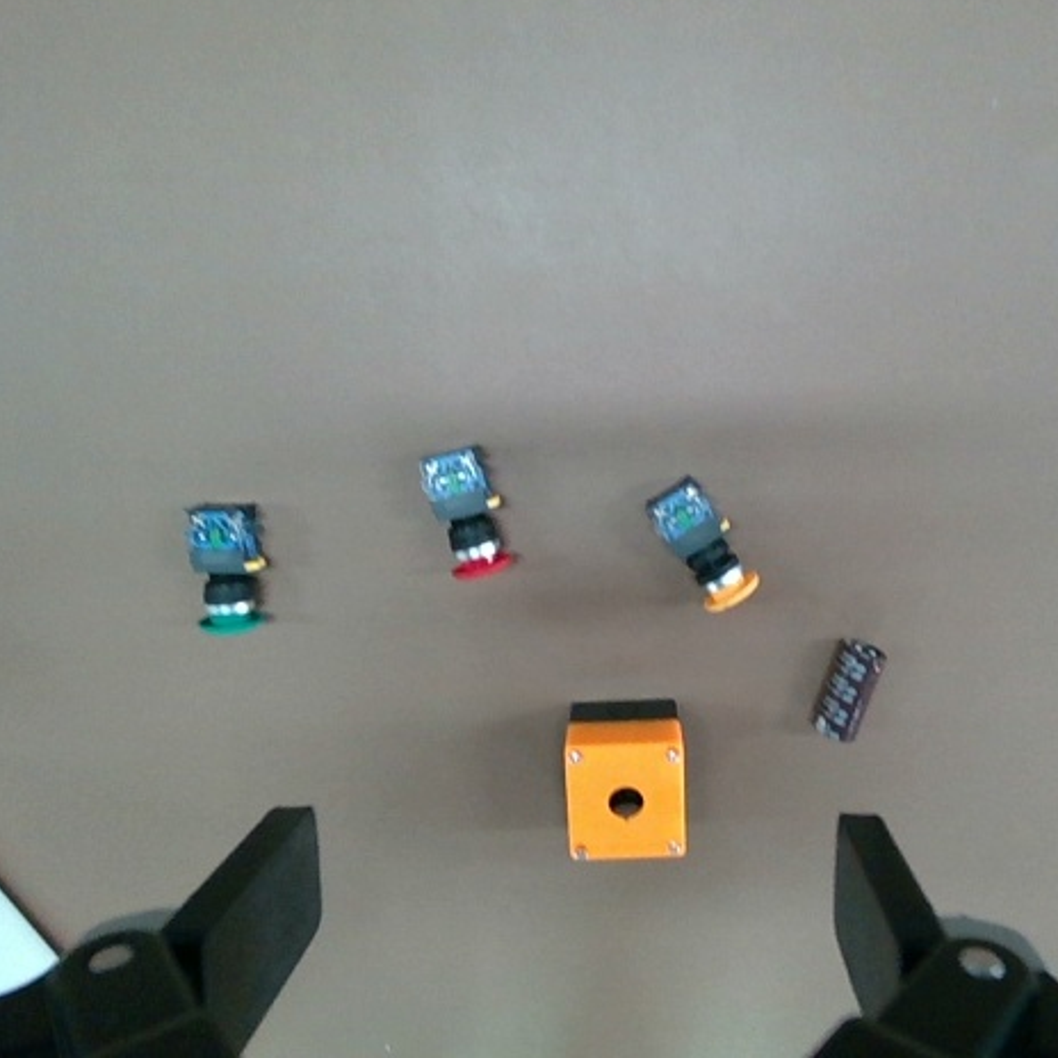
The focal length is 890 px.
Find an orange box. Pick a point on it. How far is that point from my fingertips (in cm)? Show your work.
Where the fingertips would meet: at (586, 835), depth ≈ 16.4 cm
Orange box: at (625, 744), depth ≈ 53.7 cm
Ahead = object depth - fingertip depth = 53.7 - 16.4 = 37.3 cm
Right of the fingertips ≈ 0.0 cm
Down from the fingertips ≈ 8.0 cm
Distance = √(ahead² + right² + down²) = √(37.3² + 0.0² + 8.0²) = 38.1 cm
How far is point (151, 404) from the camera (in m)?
0.536
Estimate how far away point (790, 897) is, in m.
0.635
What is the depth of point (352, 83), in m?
0.494
